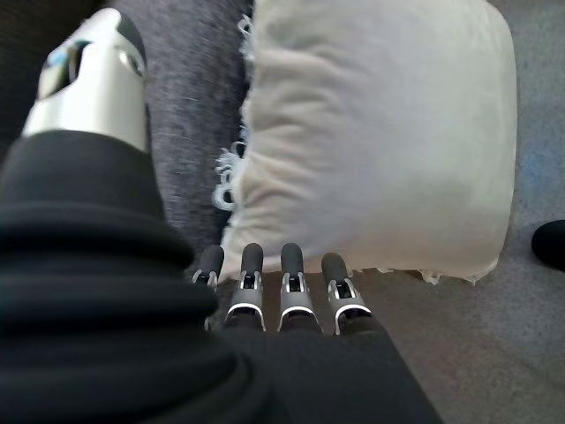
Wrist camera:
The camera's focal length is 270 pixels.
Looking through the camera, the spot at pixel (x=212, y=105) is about 28.8 cm away.
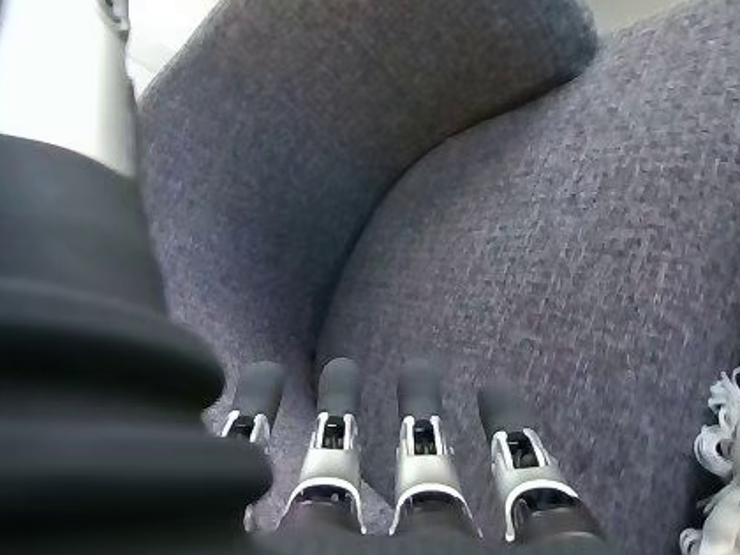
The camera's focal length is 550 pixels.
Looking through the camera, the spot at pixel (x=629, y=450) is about 38.2 cm away.
